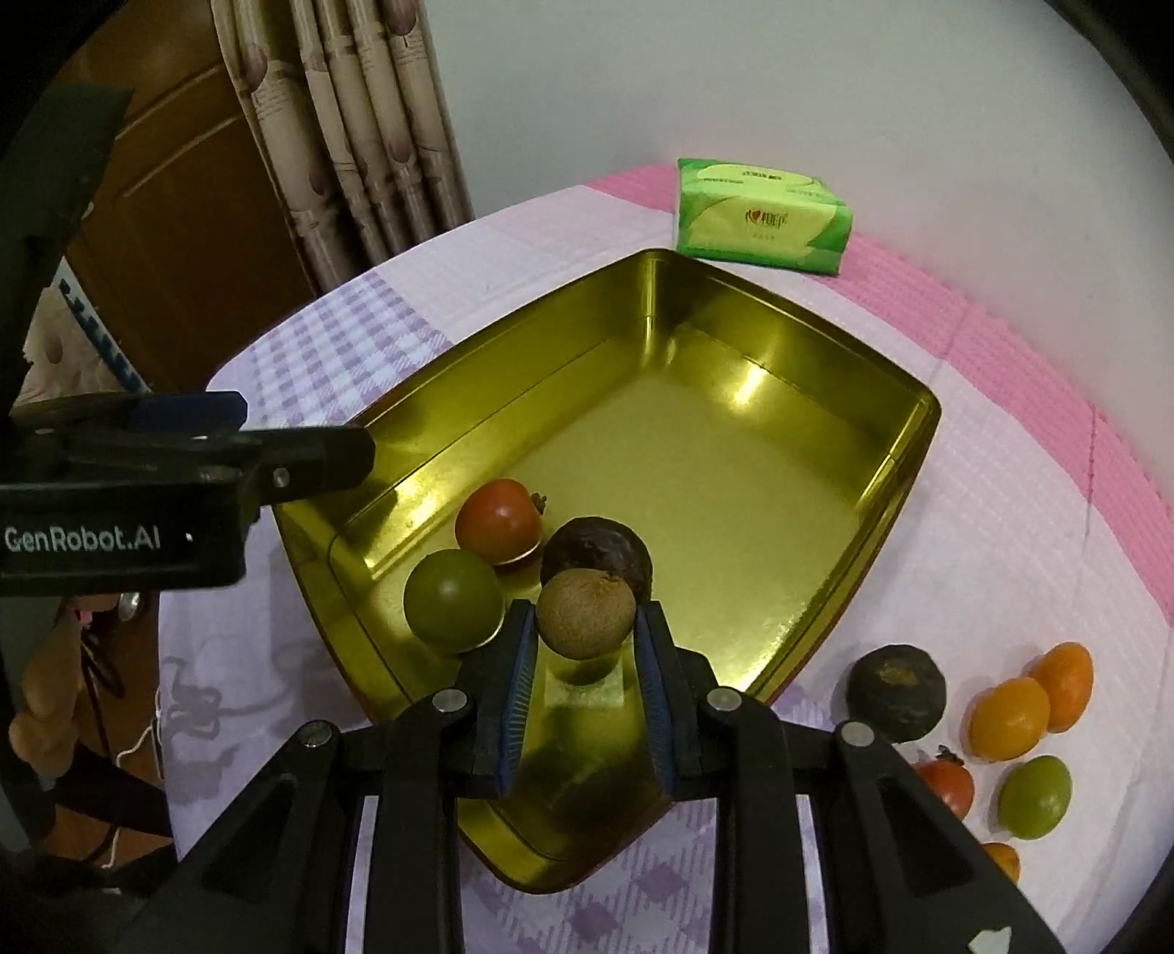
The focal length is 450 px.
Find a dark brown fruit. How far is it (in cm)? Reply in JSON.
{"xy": [610, 552], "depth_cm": 14.6}
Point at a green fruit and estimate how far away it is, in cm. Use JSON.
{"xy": [453, 600], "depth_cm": 14.0}
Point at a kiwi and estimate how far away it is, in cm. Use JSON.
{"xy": [585, 613], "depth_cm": 11.0}
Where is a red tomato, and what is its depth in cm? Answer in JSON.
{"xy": [500, 523], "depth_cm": 16.0}
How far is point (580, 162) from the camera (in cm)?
58.0
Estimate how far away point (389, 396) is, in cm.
17.3
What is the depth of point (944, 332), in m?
0.245
